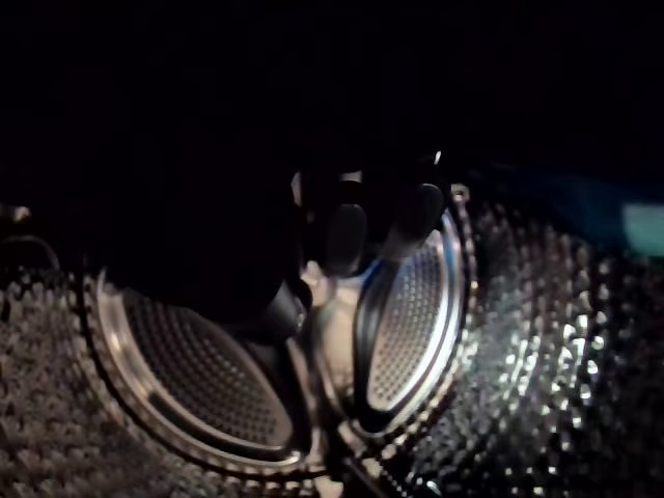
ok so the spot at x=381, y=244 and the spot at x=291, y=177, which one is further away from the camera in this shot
That's the spot at x=381, y=244.
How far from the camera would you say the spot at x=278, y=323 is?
Close to 8.5 cm.
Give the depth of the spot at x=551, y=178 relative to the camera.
9.5 cm or so.
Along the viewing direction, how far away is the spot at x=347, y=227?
9.0 cm, roughly.
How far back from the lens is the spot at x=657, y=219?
That's 8.7 cm.
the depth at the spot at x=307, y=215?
I'd say 8.8 cm.
